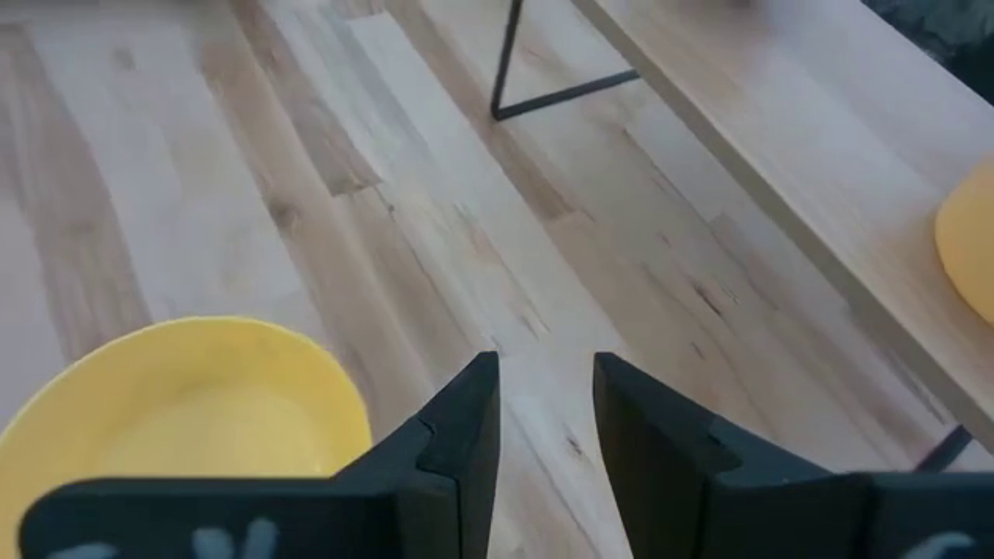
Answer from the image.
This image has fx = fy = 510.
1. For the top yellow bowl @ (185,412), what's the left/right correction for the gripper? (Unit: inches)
For the top yellow bowl @ (185,412): 5.7 inches to the left.
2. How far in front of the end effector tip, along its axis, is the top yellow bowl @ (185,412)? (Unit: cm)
Roughly 8.4 centimetres.
